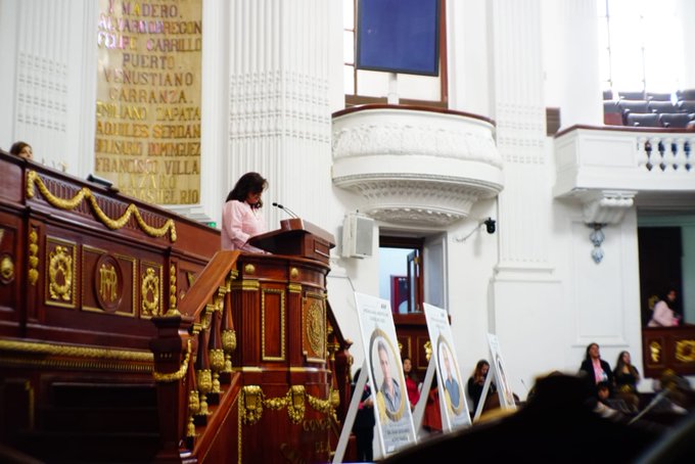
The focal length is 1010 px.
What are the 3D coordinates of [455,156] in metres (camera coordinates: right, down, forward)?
(1.42, -0.99, 13.33)

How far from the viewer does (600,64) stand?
15.0 metres

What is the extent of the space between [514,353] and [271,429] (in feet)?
25.6

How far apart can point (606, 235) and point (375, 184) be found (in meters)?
3.67

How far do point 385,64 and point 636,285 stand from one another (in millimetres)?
4843

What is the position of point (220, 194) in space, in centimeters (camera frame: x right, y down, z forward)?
(-159, -47, 1269)

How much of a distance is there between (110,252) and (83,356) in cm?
105

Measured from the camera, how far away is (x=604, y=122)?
1538 centimetres

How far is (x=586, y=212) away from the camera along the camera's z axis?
47.0ft

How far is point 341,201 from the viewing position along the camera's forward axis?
13367mm

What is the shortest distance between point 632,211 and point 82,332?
9929mm

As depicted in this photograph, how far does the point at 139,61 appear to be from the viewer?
12.7m

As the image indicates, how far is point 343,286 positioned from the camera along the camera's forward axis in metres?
13.0

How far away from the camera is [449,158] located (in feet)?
43.7

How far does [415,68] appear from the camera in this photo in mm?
13383

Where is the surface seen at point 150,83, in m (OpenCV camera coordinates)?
(-2.47, -1.87, 12.73)

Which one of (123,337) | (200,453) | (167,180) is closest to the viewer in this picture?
(200,453)

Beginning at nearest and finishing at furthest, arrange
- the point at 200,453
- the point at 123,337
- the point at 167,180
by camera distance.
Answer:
the point at 200,453
the point at 123,337
the point at 167,180

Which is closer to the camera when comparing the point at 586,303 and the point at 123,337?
the point at 123,337

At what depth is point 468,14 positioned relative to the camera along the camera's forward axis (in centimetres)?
1458

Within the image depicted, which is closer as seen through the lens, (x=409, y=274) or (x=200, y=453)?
(x=200, y=453)

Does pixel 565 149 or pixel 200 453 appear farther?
pixel 565 149

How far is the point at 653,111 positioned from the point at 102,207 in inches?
422
